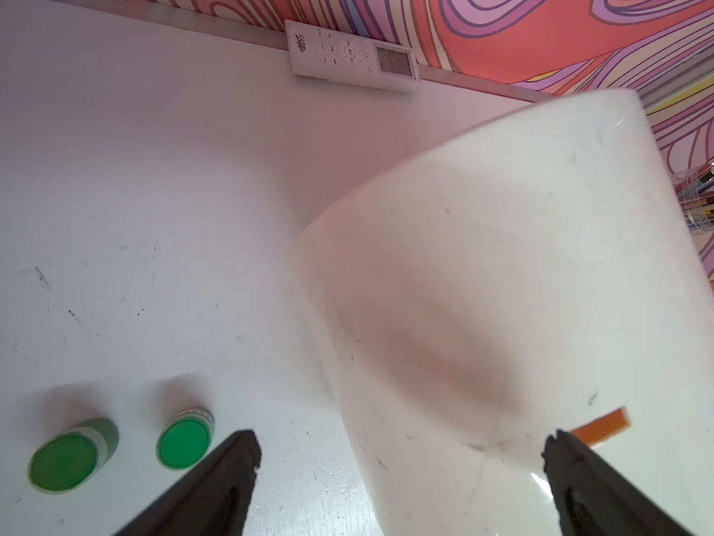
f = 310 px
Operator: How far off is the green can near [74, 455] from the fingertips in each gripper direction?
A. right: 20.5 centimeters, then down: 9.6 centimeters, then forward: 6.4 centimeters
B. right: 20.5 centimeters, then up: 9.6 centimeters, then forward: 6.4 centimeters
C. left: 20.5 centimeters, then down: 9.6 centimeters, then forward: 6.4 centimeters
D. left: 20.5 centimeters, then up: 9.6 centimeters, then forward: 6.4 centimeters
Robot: C
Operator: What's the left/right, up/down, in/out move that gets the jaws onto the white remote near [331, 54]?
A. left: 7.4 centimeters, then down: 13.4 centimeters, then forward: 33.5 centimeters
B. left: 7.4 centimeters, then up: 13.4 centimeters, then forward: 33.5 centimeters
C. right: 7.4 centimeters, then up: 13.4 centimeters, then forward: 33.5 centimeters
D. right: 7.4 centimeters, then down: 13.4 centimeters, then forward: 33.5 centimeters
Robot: B
